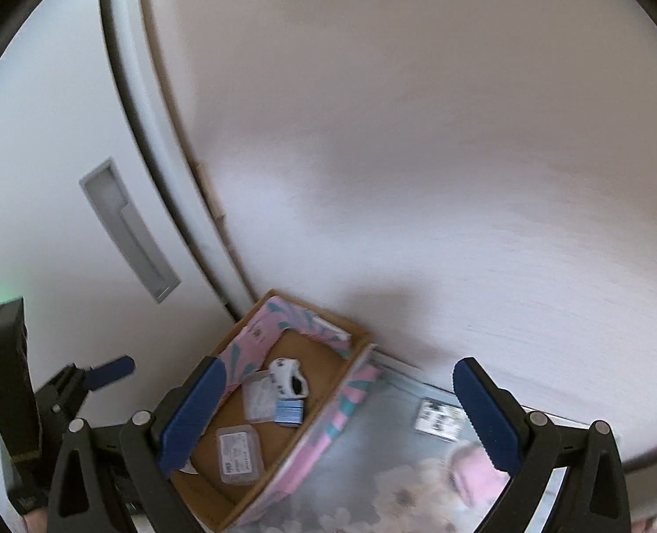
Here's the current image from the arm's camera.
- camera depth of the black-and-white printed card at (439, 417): 30.1 cm
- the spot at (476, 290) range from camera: 19.3 cm
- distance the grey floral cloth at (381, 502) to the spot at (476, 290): 28.4 cm
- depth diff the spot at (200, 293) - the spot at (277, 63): 26.3 cm
